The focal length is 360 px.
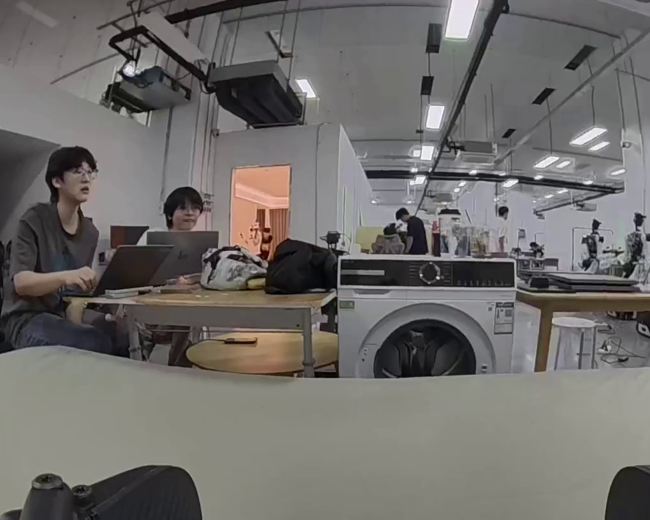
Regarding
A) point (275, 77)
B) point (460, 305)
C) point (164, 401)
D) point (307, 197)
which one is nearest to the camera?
point (164, 401)

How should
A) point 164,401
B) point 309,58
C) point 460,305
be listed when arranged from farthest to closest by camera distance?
point 309,58
point 460,305
point 164,401

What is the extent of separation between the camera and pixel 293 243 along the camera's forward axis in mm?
1168

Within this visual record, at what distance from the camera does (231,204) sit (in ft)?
20.859

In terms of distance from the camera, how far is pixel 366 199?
827.6cm

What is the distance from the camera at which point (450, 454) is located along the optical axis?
0.447 m

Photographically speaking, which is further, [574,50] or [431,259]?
[574,50]

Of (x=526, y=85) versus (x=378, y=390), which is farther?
(x=526, y=85)

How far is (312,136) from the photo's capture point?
6.145 meters

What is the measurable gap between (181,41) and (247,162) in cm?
272.4

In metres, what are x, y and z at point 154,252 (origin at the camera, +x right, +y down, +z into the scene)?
(-0.612, -0.035, 1.226)

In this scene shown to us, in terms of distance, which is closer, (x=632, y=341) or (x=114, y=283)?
(x=114, y=283)

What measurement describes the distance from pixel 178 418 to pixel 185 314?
534 mm

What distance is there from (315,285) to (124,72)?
5.449m

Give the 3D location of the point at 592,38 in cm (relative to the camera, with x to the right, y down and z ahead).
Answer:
(466.7, -438.9, 468.5)

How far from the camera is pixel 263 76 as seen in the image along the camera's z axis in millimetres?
4701

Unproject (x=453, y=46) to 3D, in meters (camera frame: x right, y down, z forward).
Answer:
(2.363, -4.427, 6.271)

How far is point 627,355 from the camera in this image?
2.146 m

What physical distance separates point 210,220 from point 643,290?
20.732ft

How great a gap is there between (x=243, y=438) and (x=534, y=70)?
344.11 inches

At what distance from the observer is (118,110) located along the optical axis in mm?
5309

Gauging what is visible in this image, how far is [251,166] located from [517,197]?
559.2cm

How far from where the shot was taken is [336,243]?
8.296ft
